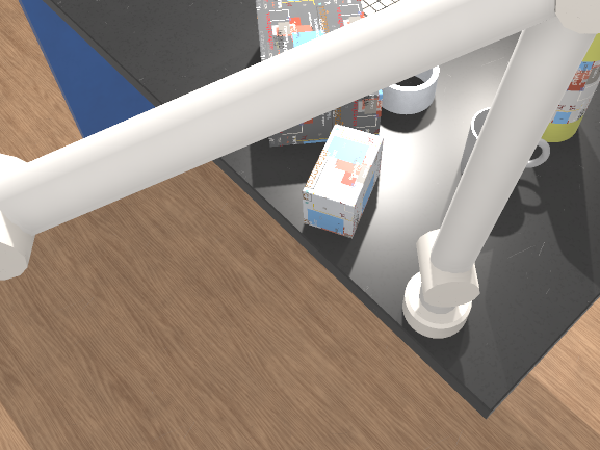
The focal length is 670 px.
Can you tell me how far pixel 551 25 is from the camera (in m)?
0.41

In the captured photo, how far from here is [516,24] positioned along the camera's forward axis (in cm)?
38.9

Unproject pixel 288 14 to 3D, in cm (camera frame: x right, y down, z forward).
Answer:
(-1.7, -30.8, 96.4)

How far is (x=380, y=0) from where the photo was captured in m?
1.08

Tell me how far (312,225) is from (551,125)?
1.184ft

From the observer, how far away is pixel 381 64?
39.5 cm

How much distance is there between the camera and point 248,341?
1481mm

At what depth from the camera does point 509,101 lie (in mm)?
478

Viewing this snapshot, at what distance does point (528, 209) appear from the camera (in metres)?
0.87

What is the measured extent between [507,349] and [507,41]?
1.736 feet

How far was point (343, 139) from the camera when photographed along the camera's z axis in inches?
33.49

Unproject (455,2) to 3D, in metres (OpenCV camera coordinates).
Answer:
(0.092, -0.131, 0.384)

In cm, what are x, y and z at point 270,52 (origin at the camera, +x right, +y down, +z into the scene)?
(-4.0, -24.0, 92.2)

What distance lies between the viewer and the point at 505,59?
102.3cm
